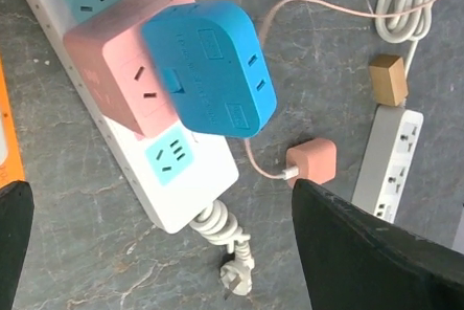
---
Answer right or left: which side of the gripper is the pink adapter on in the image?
Left.
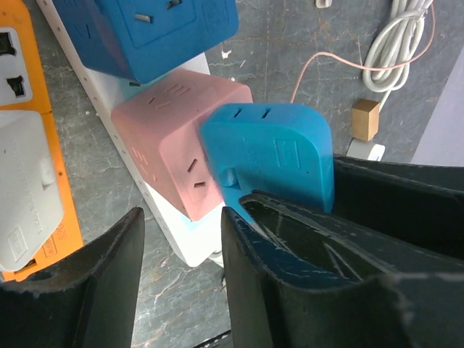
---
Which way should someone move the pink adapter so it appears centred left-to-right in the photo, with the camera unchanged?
Right.
